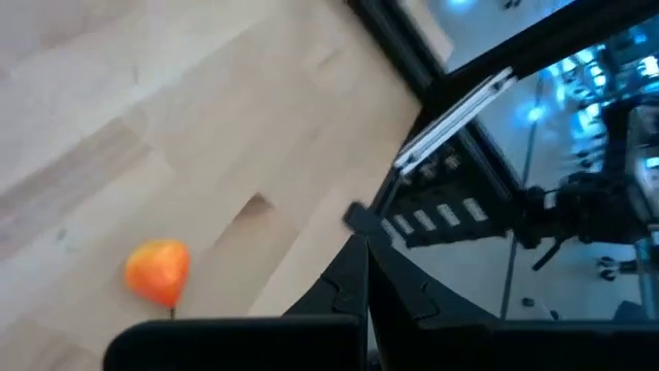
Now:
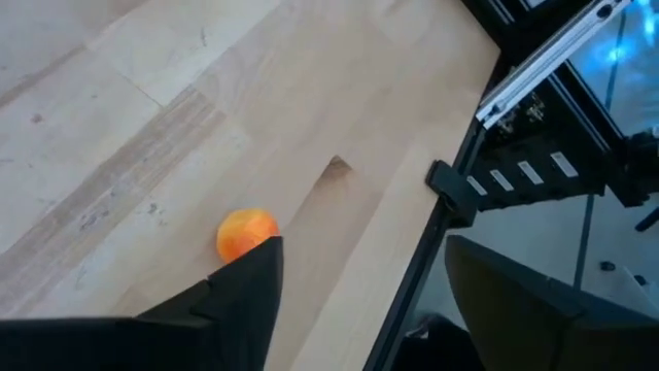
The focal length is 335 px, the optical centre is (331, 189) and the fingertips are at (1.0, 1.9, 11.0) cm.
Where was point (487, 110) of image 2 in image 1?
[405, 159]
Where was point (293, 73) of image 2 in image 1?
[223, 114]
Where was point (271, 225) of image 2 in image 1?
[183, 257]
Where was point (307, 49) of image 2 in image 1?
[238, 93]
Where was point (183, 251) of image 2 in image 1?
[90, 278]
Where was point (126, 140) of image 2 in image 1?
[38, 167]
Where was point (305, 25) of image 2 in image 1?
[239, 71]
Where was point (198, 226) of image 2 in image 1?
[108, 254]
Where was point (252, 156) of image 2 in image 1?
[173, 189]
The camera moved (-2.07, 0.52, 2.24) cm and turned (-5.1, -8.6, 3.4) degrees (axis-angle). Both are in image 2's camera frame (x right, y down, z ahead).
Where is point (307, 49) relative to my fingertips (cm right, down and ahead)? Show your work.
Match in image 1: (238, 93)
Lens distortion: small
With the camera's turn undone = (238, 93) rotated by (5.1, 8.6, -3.4) degrees = (282, 68)
Parallax in x = 282 - 307 = -25 px
Pixels from centre = 282 - 331 = -49 px
Depth = (focal length · move right - pixels from centre · move ahead) / parallax = (335 · (-2.07) - (-49) · 2.24) / (-25) = (-693.45 - (-109.76)) / (-25) = -583.69 / (-25) = 23.3 cm
Right of the camera = (x - centre x) · depth / focal length = (307 - 331) · 23.3 / 335 = -1.7 cm
Down from the camera = (y - centre y) · depth / focal length = (49 - 189) · 23.3 / 335 = -9.7 cm
From the fingertips = (right, down, depth) - fingertips = (-1.7, -9.7, 23.3) - (1.0, 1.9, 11.0) = (-2.7, -11.6, 12.3) cm
Would closing now pinch that exact spot? no
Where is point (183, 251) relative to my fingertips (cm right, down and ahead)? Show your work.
Match in image 1: (90, 278)
Lens distortion: small, but the shift is too small to rely on once the turn is undone
Depth ≈ 17.0 cm
Right of the camera = (x - centre x) · depth / focal length = (183 - 331) · 17.0 / 335 = -7.5 cm
Down from the camera = (y - centre y) · depth / focal length = (251 - 189) · 17.0 / 335 = 3.1 cm
From the fingertips = (right, down, depth) - fingertips = (-7.5, 3.1, 17.0) - (1.0, 1.9, 11.0) = (-8.5, 1.2, 6.0) cm
Would closing now pinch that exact spot? no
